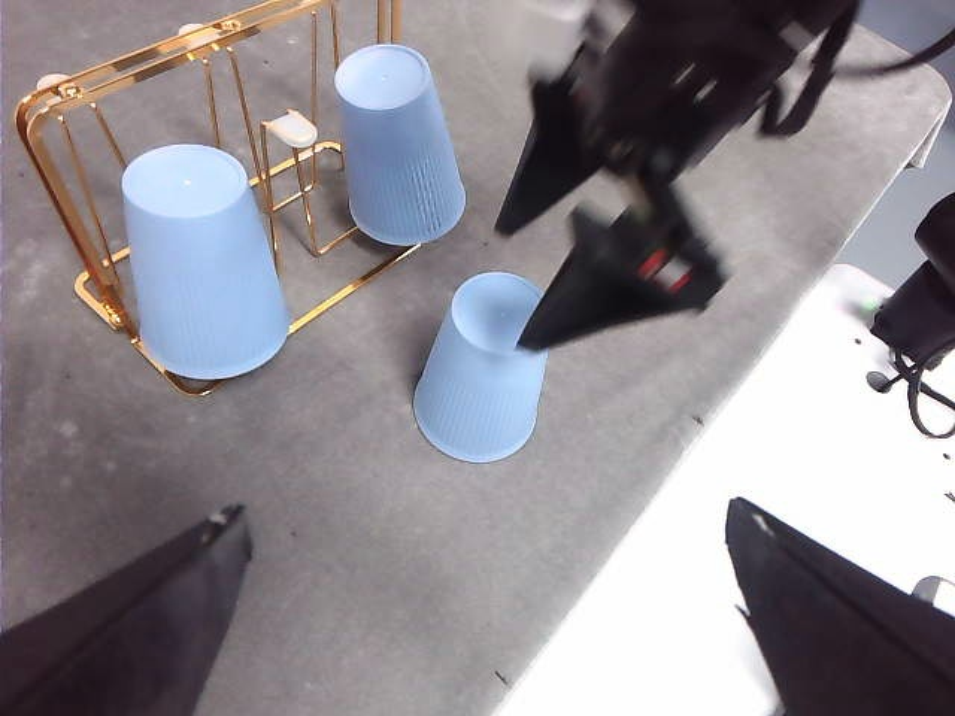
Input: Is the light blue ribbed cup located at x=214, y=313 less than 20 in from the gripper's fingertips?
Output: yes
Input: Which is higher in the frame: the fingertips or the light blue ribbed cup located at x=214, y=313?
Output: the light blue ribbed cup located at x=214, y=313
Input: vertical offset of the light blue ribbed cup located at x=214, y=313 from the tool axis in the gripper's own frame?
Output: down: 1.3 in
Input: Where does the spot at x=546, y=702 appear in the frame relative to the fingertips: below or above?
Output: below
